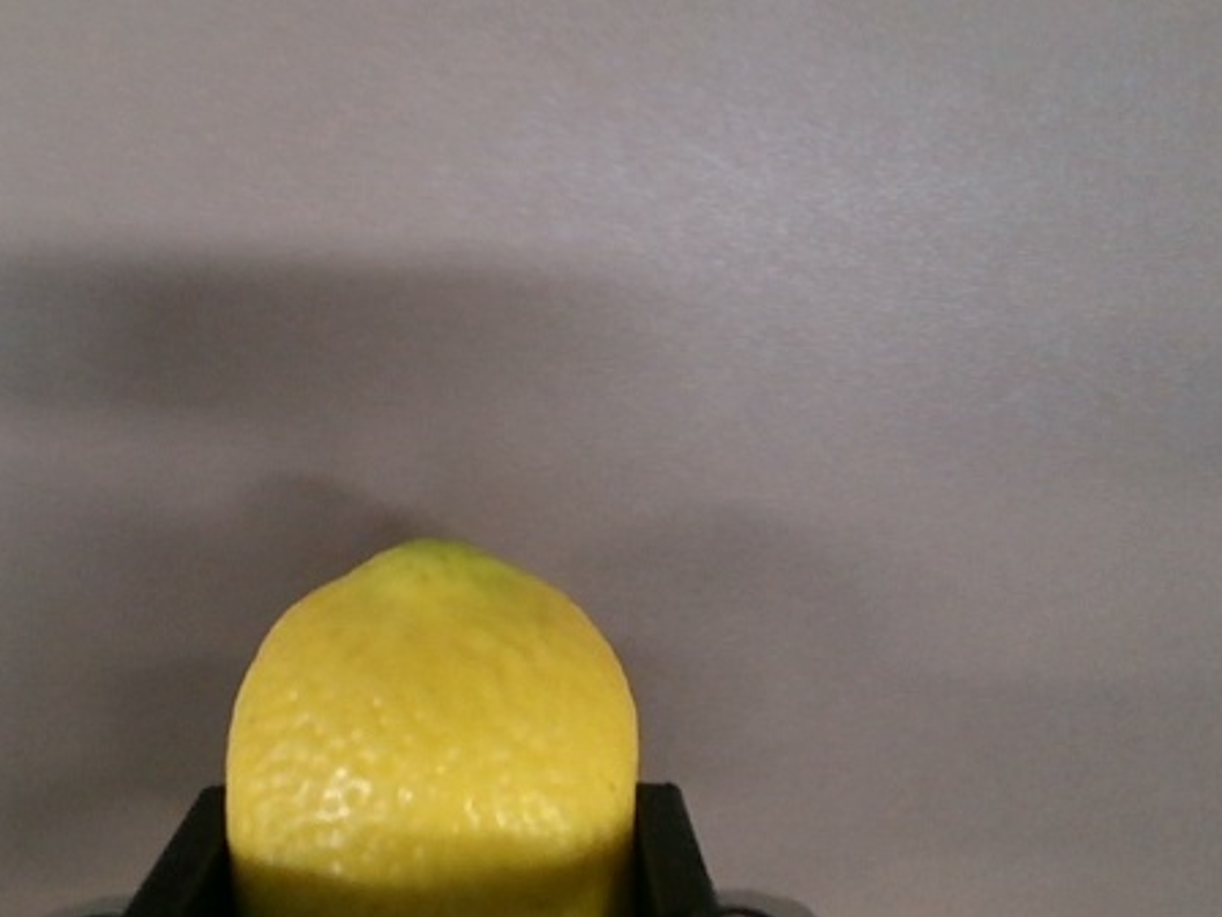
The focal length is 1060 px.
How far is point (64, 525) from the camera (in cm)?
21.0
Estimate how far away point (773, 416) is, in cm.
20.5
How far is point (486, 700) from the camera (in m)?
0.127
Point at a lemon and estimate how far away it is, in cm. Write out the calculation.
Location: (435, 719)
Endpoints: (230, 817), (631, 817)
Size in pixels = 631 − 230 = 401 px
Actual size ≈ 5.1 cm
Distance from the camera = focal length × actual size ÷ size in pixels = 1060 × 5.1 ÷ 401 = 13.5 cm
